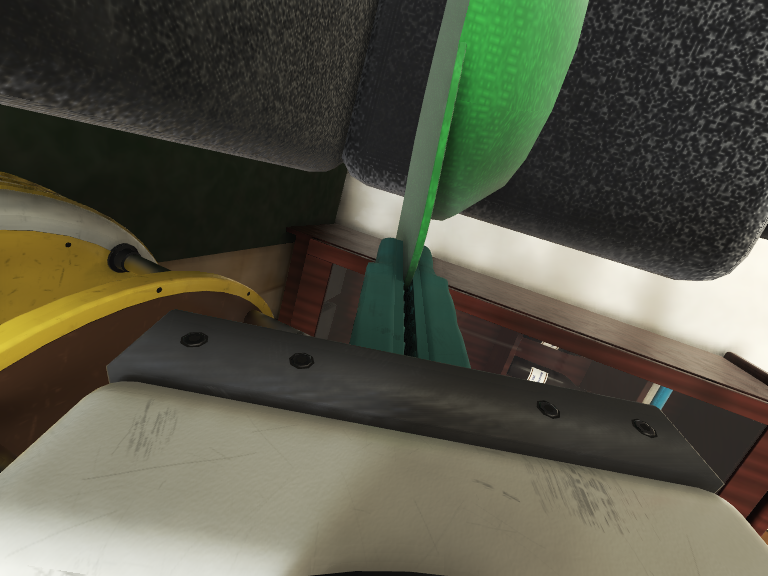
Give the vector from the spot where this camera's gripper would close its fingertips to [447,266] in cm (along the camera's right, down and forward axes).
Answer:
(26.7, -8.0, 134.3)

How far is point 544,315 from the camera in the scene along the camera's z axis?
1.189 meters

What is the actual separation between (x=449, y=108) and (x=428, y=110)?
85mm

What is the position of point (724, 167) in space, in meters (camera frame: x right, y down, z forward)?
(0.428, -0.152, 0.443)

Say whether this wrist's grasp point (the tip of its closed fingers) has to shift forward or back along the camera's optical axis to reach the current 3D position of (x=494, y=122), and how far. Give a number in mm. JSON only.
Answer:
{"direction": "back", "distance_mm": 48}

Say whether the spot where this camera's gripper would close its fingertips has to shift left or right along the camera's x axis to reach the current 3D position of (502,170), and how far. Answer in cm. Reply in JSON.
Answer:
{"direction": "right", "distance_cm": 4.7}

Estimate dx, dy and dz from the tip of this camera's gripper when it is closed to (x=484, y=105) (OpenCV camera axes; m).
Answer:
(0.029, -0.055, -0.053)

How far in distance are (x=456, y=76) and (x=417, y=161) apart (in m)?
0.078

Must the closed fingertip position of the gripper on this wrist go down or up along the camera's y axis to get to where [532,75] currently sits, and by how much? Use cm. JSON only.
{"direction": "up", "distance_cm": 6.6}

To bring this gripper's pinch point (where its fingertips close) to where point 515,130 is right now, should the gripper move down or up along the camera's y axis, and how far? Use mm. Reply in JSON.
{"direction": "up", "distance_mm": 52}

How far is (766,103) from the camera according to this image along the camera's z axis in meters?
0.420

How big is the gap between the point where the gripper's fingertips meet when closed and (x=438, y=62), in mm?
117

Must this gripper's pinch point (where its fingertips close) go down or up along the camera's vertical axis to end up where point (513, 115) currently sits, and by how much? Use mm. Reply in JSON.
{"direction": "up", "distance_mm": 54}

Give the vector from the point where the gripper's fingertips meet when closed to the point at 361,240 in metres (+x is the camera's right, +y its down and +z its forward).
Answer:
(-0.107, -0.192, 1.341)

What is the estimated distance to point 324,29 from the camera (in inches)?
15.27

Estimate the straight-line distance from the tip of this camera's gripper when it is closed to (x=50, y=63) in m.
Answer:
0.219

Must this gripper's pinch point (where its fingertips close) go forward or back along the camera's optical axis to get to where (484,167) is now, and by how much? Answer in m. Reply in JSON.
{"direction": "back", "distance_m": 0.031}

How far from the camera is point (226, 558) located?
1.50 inches

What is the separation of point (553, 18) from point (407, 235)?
0.311ft

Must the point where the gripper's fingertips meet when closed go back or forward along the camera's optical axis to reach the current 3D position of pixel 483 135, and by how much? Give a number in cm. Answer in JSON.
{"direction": "back", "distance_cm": 4.4}
